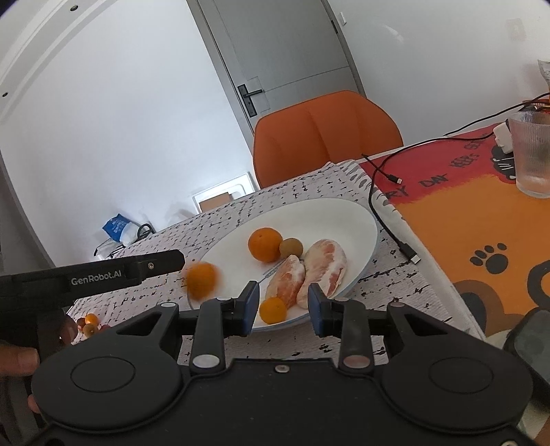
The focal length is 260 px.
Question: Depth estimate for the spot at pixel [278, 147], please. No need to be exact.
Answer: 0.8 m

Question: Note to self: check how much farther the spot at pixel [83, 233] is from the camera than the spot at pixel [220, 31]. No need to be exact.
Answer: 0.6 m

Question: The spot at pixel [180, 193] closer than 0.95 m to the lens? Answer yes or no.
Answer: No

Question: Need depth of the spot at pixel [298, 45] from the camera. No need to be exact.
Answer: 1.4 m

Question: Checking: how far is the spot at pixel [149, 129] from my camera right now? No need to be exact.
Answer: 1.6 m

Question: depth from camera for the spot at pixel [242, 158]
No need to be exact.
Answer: 1.7 m

